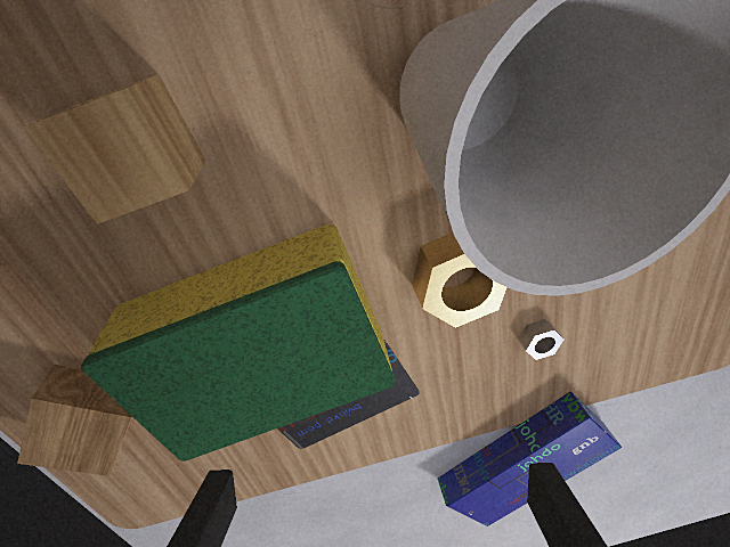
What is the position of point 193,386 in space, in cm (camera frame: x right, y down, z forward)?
(-7.1, 4.7, 16.9)

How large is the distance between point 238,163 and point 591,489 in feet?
1.261

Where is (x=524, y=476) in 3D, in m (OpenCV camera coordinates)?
(0.109, 0.139, 0.281)

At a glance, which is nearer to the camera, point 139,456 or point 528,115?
point 528,115

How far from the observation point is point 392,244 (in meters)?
0.194

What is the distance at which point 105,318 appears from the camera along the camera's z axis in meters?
0.192

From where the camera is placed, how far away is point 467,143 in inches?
6.66

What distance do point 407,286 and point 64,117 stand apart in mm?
150

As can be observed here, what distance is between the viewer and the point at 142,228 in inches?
6.76

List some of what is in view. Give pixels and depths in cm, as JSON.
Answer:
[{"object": "nut", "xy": [459, 296], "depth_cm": 20.5}, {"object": "box", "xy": [510, 456], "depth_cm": 27.6}, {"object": "block", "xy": [121, 149], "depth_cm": 12.4}, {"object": "cup", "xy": [573, 133], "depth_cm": 13.6}, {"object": "sponge", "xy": [244, 347], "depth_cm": 16.2}]

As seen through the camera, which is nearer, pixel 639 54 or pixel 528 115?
pixel 639 54

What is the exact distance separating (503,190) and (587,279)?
0.049 m

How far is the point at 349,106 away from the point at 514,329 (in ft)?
0.506

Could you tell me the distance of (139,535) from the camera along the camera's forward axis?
0.289 metres

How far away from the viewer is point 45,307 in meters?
0.184

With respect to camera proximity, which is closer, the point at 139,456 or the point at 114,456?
the point at 114,456

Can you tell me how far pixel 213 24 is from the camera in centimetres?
13.8

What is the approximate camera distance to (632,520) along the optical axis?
0.398m
